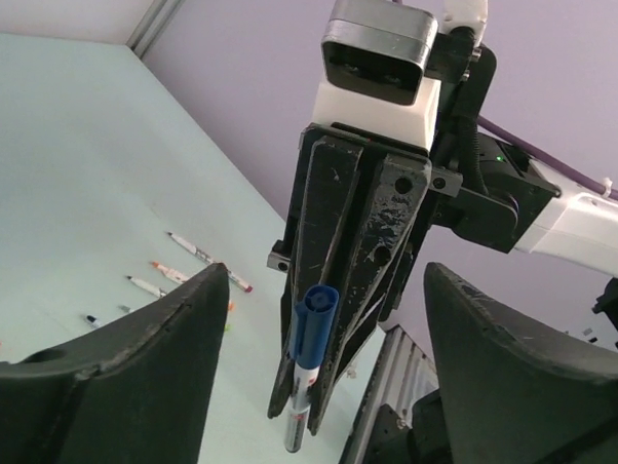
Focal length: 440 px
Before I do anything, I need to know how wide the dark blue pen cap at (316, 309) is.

~13 millimeters

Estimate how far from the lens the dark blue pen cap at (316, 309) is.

~149 millimeters

